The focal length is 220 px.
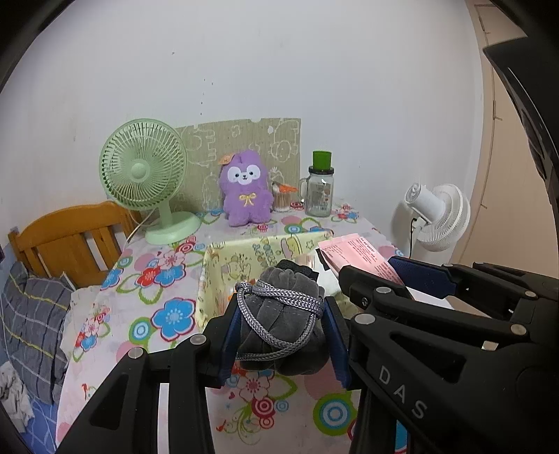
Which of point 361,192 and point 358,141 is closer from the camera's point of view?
point 358,141

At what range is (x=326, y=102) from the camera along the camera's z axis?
564mm

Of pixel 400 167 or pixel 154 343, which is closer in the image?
pixel 154 343

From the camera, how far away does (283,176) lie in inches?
26.48

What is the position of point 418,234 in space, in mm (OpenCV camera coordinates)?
(538, -38, 725)

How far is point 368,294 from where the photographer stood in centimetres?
9.6

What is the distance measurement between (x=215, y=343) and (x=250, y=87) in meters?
0.655

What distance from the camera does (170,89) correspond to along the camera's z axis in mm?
441

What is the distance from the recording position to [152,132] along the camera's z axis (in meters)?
0.337

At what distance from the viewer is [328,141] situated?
2.092 ft

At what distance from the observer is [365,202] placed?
30.92 inches

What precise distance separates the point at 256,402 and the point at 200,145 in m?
0.639

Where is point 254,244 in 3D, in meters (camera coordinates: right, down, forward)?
(-0.040, 0.001, 0.324)

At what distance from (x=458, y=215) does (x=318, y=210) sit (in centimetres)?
51.7

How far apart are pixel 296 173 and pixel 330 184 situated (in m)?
0.153

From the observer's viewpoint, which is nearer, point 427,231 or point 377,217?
point 427,231

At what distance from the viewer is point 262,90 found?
1.680 feet
